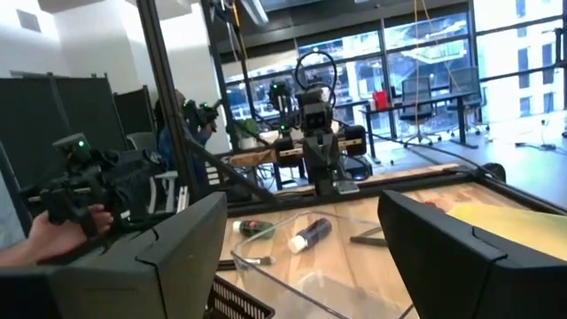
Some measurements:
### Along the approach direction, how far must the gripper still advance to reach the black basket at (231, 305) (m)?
Only counting the approach direction, the black basket at (231, 305) is forward of the fingertip plane by 0.191 m.

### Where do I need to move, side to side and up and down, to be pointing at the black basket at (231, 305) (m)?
The sideways and vertical offset from the gripper's axis to the black basket at (231, 305) is 0.079 m left and 0.258 m down.

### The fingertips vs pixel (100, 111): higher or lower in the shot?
The fingertips are lower in the shot.

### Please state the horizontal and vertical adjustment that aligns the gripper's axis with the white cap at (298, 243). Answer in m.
To line the gripper up with the white cap at (298, 243) in its own frame, it should move 0.016 m right and 0.276 m down.

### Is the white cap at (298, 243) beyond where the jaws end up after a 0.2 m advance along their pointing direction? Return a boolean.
True

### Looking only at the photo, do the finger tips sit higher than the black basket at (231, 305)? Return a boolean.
True.

